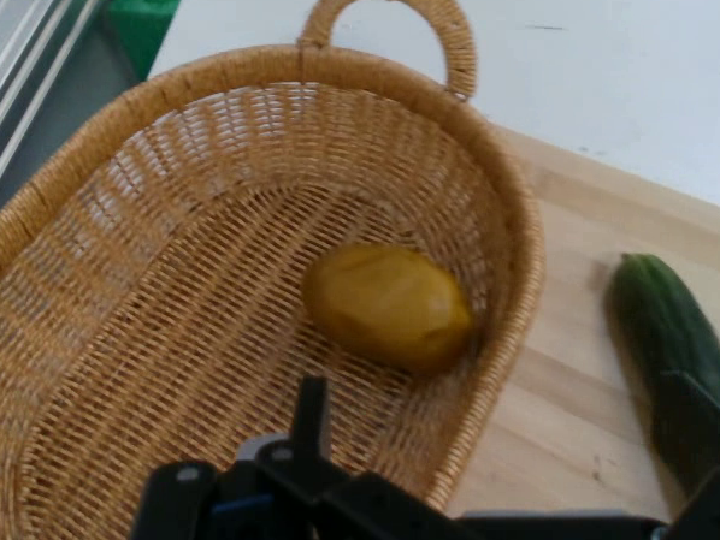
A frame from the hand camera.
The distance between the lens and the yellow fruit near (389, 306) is 34.4 centimeters.
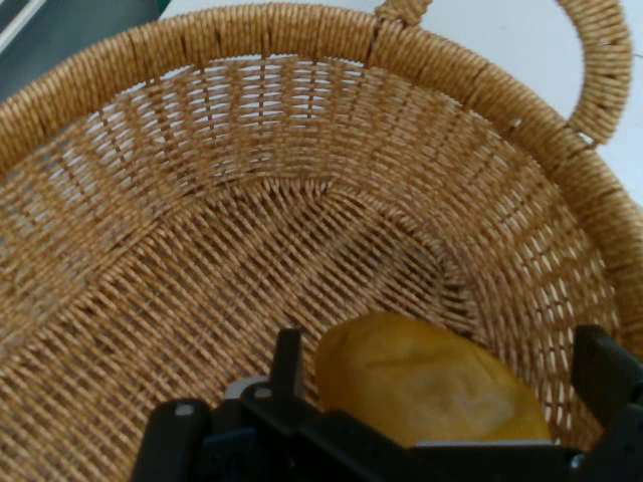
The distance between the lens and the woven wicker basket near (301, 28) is 26.4 centimeters.
